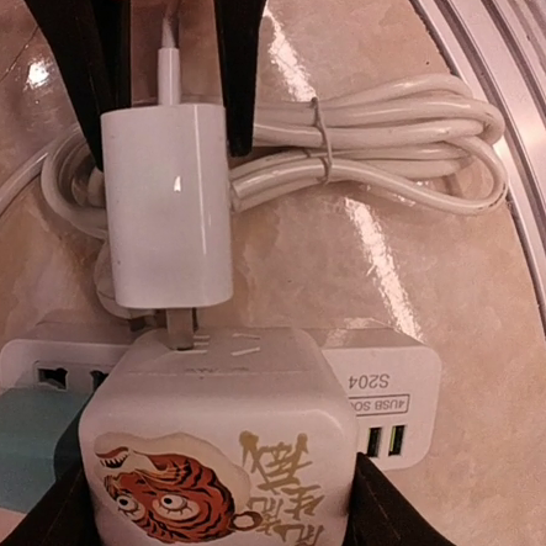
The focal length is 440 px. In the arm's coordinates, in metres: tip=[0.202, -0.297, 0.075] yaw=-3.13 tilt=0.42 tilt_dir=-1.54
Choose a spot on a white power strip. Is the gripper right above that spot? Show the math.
White power strip: at (387, 372)
Going straight down, the gripper lands at: (217, 478)
Offset right in the picture ≈ 0.058 m
Offset up in the picture ≈ 0.010 m
Picture right, in the arm's axes = (cos(yaw), sin(yaw)) = (cos(-3.13), sin(-3.13)) = (-1.000, -0.012)
Picture up, in the arm's axes = (-sin(yaw), cos(yaw)) = (0.012, -1.000)
Move = offset right × picture right + offset up × picture up = 0.058 × (-1.000, -0.012) + 0.010 × (0.012, -1.000) = (-0.058, -0.011) m
Target = tip + move = (0.202, -0.297) + (-0.058, -0.011) = (0.144, -0.308) m
Distance to move = √((-0.058)² + (-0.011)²) = 0.059 m
Lined up (within 0.02 m)? 0.059 ≥ 0.02, so no
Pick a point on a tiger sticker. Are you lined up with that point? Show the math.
Tiger sticker: at (179, 489)
Going straight down, the gripper lands at: (217, 478)
Offset right in the picture ≈ -0.008 m
Offset up in the picture ≈ 0.007 m (as if seen from straight overhead; perspective puts the point's pixel below the landing spot)
Picture right, in the arm's axes = (cos(yaw), sin(yaw)) = (cos(-3.13), sin(-3.13)) = (-1.000, -0.012)
Picture up, in the arm's axes = (-sin(yaw), cos(yaw)) = (0.012, -1.000)
Move = offset right × picture right + offset up × picture up = -0.008 × (-1.000, -0.012) + 0.007 × (0.012, -1.000) = (0.008, -0.007) m
Target = tip + move = (0.202, -0.297) + (0.008, -0.007) = (0.210, -0.304) m
Distance to move = √(0.008² + (-0.007)²) = 0.011 m
Lined up (within 0.02 m)? 0.011 < 0.02, so yes
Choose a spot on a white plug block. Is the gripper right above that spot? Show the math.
White plug block: at (165, 150)
Going straight down, the gripper lands at: (217, 478)
Offset right in the picture ≈ -0.009 m
Offset up in the picture ≈ 0.073 m
Picture right, in the arm's axes = (cos(yaw), sin(yaw)) = (cos(-3.13), sin(-3.13)) = (-1.000, -0.012)
Picture up, in the arm's axes = (-sin(yaw), cos(yaw)) = (0.012, -1.000)
Move = offset right × picture right + offset up × picture up = -0.009 × (-1.000, -0.012) + 0.073 × (0.012, -1.000) = (0.010, -0.073) m
Target = tip + move = (0.202, -0.297) + (0.010, -0.073) = (0.212, -0.370) m
Distance to move = √(0.010² + (-0.073)²) = 0.074 m
Lined up (within 0.02 m)? 0.074 ≥ 0.02, so no
